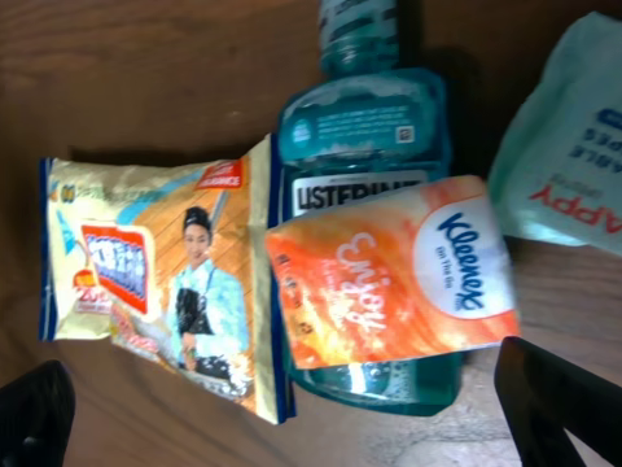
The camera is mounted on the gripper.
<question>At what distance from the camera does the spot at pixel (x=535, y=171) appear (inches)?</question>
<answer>5 in</answer>
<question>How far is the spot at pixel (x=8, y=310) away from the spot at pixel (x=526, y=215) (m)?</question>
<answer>0.44 m</answer>
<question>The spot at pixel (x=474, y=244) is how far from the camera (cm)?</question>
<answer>13 cm</answer>
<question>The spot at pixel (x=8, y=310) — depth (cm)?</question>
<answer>37 cm</answer>
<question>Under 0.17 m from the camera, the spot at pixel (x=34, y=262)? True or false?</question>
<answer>False</answer>
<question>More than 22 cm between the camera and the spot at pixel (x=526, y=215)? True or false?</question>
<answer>False</answer>
